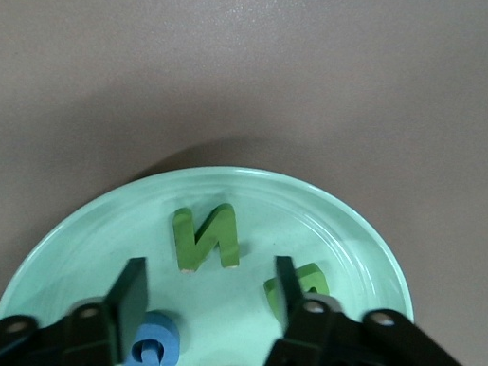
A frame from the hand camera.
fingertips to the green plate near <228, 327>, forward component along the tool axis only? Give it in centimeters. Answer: 2.4 cm in the pointing direction.
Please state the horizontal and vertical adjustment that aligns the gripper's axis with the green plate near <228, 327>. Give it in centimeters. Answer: Move the gripper 0.8 cm right and 4.2 cm down.
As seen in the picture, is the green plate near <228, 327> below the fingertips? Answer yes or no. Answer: Yes.
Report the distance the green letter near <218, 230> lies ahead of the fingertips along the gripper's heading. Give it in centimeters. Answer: That'd be 1.3 cm.
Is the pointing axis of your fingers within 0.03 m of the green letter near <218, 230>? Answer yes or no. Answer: yes
